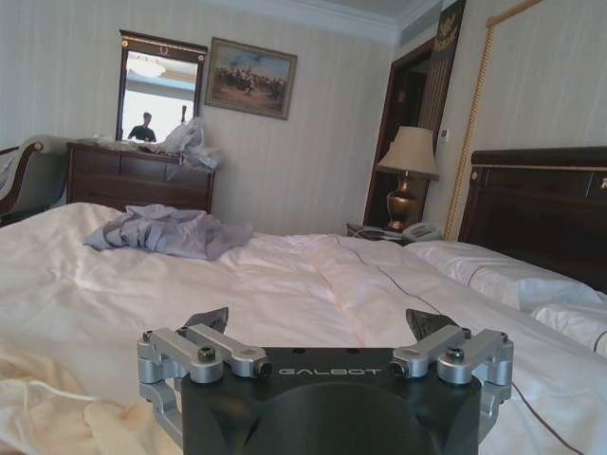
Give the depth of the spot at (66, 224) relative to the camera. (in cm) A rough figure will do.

Maybe 134 cm.

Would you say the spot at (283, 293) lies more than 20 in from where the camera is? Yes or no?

Yes

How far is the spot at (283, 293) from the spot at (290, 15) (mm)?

Roughly 3297 mm in a straight line.

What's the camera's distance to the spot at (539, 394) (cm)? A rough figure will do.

About 55 cm from the camera.

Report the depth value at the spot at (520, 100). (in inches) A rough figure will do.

About 75 in from the camera.

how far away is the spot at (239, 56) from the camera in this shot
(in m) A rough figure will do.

Around 3.44 m.

